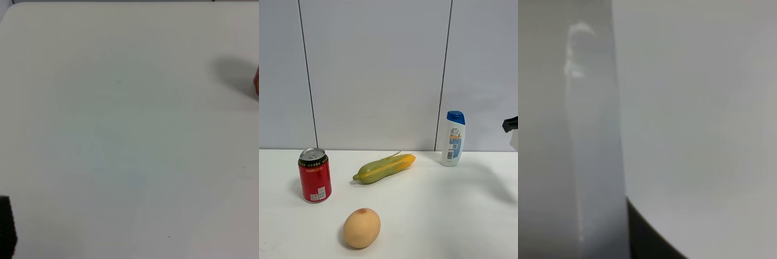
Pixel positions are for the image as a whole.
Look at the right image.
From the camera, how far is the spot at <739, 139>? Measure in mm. 235
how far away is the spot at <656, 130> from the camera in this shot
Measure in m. 0.226
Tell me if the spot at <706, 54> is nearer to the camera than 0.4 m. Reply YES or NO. YES
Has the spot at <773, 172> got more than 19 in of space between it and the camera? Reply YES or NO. NO
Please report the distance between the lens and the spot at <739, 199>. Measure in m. 0.230
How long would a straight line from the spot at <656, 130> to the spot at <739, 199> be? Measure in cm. 5.9
